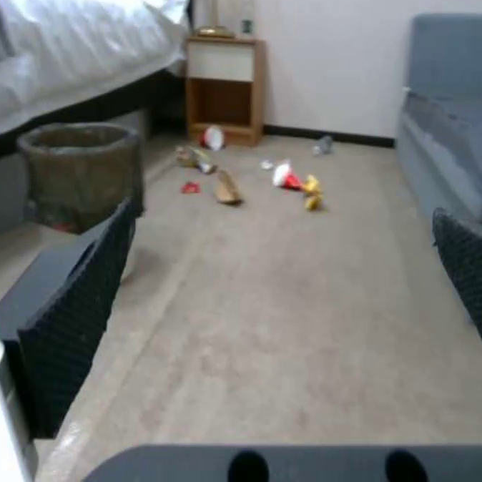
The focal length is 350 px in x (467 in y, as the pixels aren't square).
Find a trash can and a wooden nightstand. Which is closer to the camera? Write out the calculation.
Trash can: pixel (84, 166), depth ≈ 69.2 cm
Wooden nightstand: pixel (227, 68), depth ≈ 179.8 cm
Comparison: 69.2 < 179.8
Closer to the camera: trash can
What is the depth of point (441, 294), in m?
0.85
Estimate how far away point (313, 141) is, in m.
2.07
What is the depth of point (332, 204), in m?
1.31
